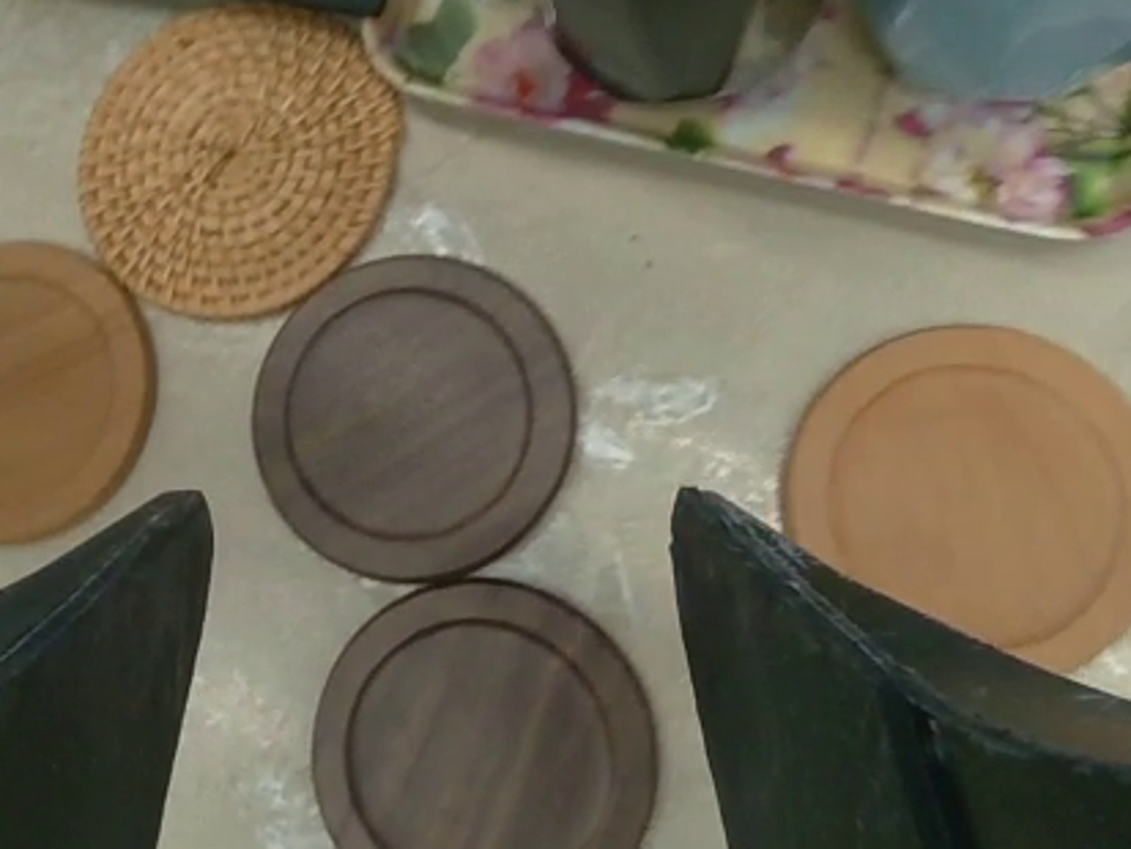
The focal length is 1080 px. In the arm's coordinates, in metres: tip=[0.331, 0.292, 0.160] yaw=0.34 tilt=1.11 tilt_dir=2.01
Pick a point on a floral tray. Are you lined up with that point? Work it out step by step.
Floral tray: pixel (781, 124)
Spot straight below the gripper: (545, 573)
Error right in the picture ~ 0.068 m
Error up in the picture ~ 0.119 m
Picture right, in the arm's axes = (cos(yaw), sin(yaw)) = (cos(0.34), sin(0.34)) = (0.943, 0.333)
Picture up, in the arm's axes = (-sin(yaw), cos(yaw)) = (-0.333, 0.943)
Move = error right * picture right + error up * picture up = 0.068 * (0.943, 0.333) + 0.119 * (-0.333, 0.943) = (0.024, 0.135) m
Goal = tip + move = (0.331, 0.292) + (0.024, 0.135) = (0.355, 0.427) m
Length of the move = sqrt(0.024**2 + 0.135**2) = 0.137 m
Lined up (within 0.02 m)? 0.137 >= 0.02, so no
